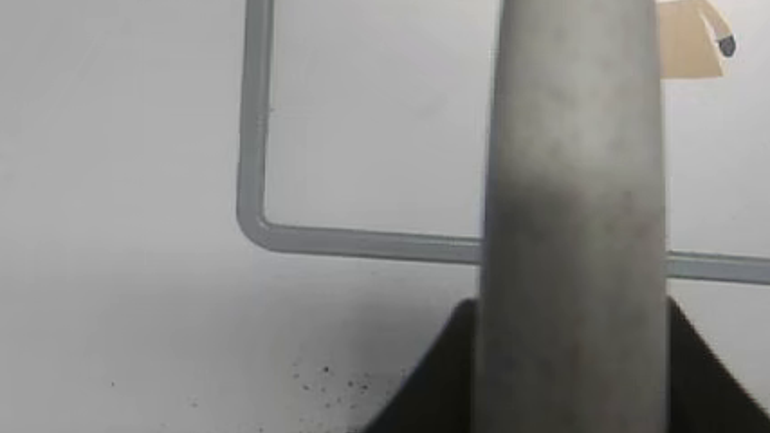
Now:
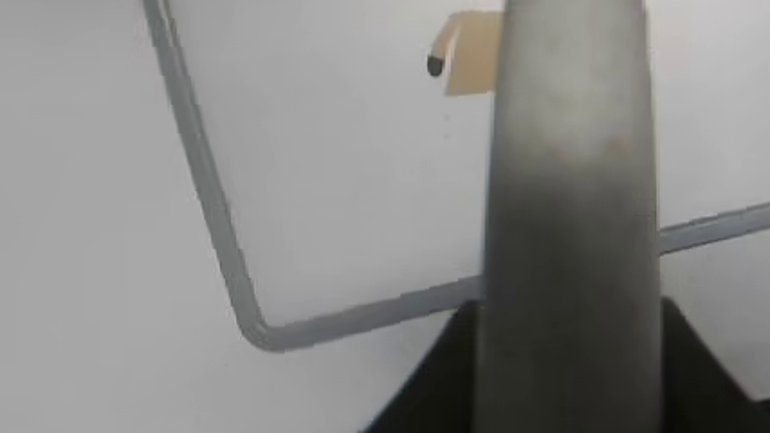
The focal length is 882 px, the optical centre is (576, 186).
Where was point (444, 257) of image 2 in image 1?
[465, 212]
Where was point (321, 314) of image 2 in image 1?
[323, 228]
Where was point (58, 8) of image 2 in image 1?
out of view
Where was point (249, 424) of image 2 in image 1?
[204, 315]
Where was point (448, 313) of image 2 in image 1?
[445, 267]
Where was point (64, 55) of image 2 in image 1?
out of view
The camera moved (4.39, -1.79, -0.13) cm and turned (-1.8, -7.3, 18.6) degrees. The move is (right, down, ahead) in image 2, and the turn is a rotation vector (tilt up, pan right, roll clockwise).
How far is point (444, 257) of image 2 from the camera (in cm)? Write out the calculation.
Match in image 1: (465, 212)
Lens distortion: small
Without the rotation = (465, 212) rotated by (1.8, 7.3, -18.6) degrees = (586, 200)
Shift in x = 586 - 444 = 142 px
Pixels from centre = 586 - 576 = 10 px
Depth = (focal length · move right - pixels from centre · move ahead) / shift = (882 · 4.39 - 10 · (-0.13)) / 142 = (3871.98 - (-1.3)) / 142 = 3873.28 / 142 = 27.3 cm
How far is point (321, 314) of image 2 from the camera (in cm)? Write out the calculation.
Match in image 1: (323, 228)
Lens distortion: small
Without the rotation = (323, 228) rotated by (1.8, 7.3, -18.6) degrees = (461, 258)
Shift in x = 461 - 321 = 140 px
Pixels from centre = 461 - 576 = -115 px
Depth = (focal length · move right - pixels from centre · move ahead) / shift = (882 · 4.39 - (-115) · (-0.13)) / 140 = (3871.98 - 14.95) / 140 = 3857.03 / 140 = 27.6 cm
